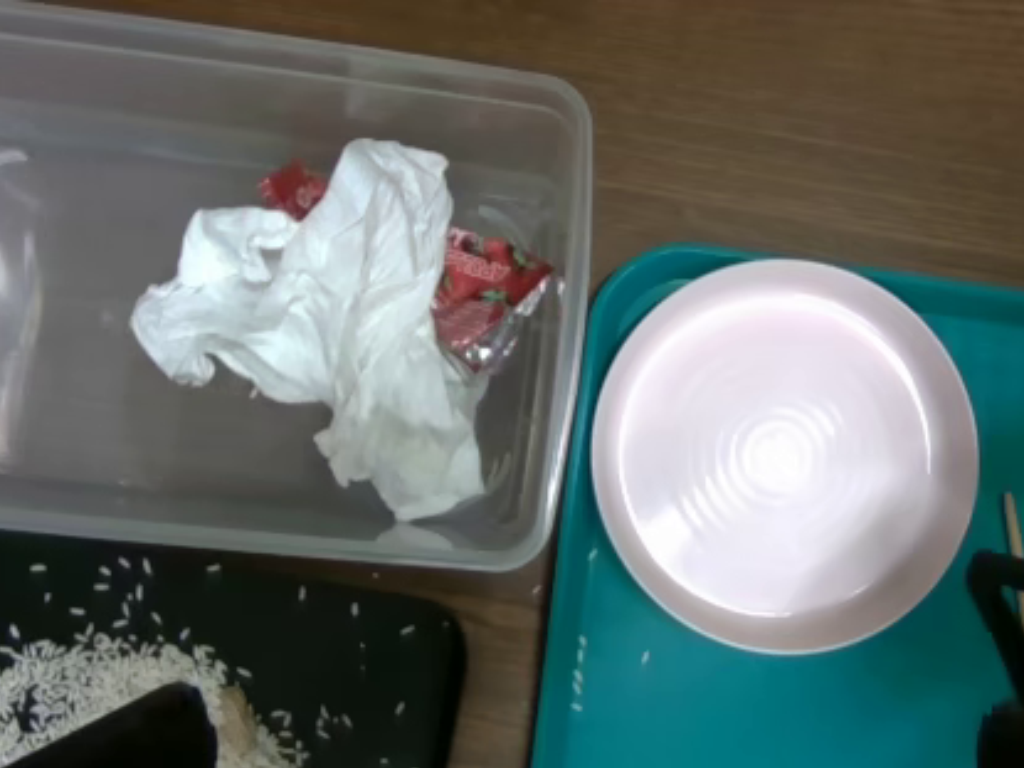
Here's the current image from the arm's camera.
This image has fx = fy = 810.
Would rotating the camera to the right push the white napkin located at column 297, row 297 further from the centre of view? yes
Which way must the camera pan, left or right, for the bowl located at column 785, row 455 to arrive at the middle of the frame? right
